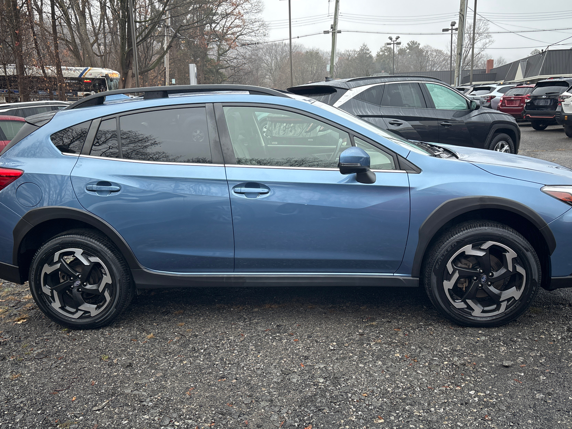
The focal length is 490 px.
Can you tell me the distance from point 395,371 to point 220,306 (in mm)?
1565

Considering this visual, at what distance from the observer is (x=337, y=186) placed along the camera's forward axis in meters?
3.33

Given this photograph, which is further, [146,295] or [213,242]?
[146,295]

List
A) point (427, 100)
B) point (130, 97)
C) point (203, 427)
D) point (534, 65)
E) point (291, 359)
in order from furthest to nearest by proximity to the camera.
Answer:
1. point (534, 65)
2. point (427, 100)
3. point (130, 97)
4. point (291, 359)
5. point (203, 427)

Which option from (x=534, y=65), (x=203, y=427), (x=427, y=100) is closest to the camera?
(x=203, y=427)

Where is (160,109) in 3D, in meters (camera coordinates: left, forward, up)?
(0.90, 3.53, 0.75)

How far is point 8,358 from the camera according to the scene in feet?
10.7

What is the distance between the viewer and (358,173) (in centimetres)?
331

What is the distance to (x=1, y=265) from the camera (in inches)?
141

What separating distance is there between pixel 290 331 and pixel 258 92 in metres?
1.75

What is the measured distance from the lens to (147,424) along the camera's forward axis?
2.52 metres

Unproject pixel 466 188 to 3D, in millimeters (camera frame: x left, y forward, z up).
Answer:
(-1212, 3302, 172)

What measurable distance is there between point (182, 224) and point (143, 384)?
3.49ft

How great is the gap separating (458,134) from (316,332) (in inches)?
227

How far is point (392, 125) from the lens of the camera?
7.43 m

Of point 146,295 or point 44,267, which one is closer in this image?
point 44,267

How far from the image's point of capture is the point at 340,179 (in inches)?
131

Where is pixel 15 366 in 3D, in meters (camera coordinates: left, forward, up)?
(1.72, 3.14, -0.97)

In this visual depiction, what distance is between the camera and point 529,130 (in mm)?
18528

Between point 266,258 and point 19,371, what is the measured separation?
1711 mm

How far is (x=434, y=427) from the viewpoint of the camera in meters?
2.45

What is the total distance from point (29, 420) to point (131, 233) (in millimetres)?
1294
